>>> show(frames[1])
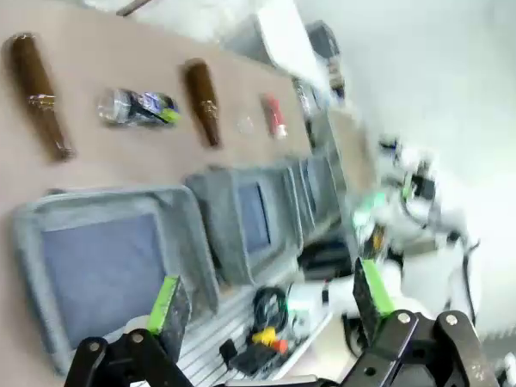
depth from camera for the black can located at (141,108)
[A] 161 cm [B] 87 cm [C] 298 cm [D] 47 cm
[D]
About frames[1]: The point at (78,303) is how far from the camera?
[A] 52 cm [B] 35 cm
[B]
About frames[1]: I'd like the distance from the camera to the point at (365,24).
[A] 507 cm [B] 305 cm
[B]
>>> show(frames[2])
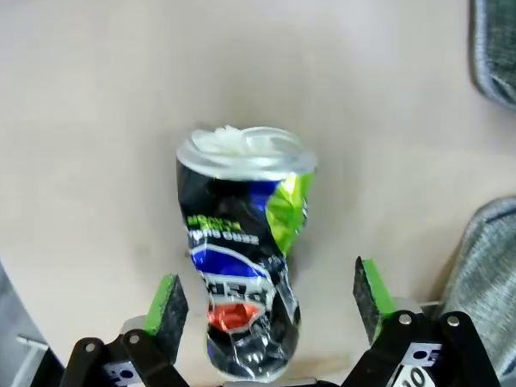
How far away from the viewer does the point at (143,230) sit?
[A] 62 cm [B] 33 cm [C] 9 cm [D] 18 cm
[D]
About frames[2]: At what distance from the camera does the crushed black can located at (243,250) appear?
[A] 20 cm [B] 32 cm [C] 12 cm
[C]
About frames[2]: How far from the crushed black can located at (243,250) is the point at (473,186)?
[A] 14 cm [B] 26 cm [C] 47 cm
[A]
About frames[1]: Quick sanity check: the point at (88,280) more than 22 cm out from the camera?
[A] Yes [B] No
[A]
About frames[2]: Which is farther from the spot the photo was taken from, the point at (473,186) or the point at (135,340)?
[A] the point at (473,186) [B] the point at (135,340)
[A]
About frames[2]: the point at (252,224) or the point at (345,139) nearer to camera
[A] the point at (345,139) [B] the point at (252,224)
[B]
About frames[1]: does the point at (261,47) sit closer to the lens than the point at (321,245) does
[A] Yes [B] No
[A]
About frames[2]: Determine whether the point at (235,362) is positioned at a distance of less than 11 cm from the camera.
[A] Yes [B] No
[B]
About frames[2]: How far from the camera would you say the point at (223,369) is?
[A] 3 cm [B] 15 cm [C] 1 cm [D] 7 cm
[B]
